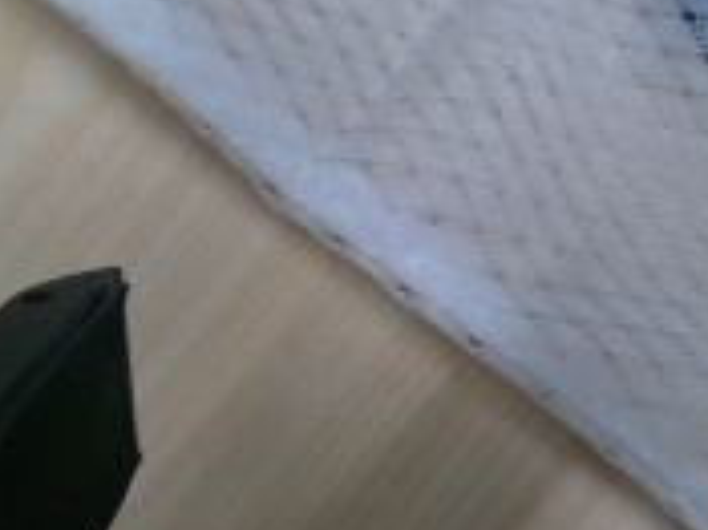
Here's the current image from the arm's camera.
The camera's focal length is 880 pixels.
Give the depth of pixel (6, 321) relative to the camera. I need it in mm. 87 millimetres
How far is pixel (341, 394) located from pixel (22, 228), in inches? 2.2 inches
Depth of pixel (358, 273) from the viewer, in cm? 13.9 centimetres
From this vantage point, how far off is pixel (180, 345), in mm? 135 millimetres
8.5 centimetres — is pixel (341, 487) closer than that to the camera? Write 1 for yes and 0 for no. 0
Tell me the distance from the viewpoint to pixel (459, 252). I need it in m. 0.138 metres
